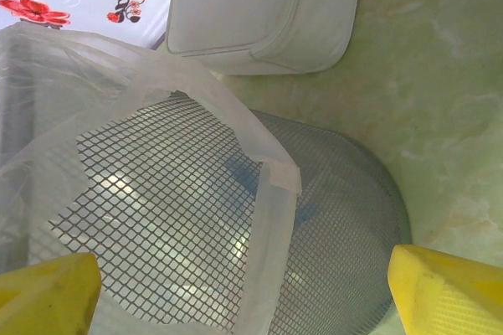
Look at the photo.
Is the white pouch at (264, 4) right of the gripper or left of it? right
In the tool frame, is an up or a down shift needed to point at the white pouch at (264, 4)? up
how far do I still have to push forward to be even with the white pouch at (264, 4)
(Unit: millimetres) around 258 mm
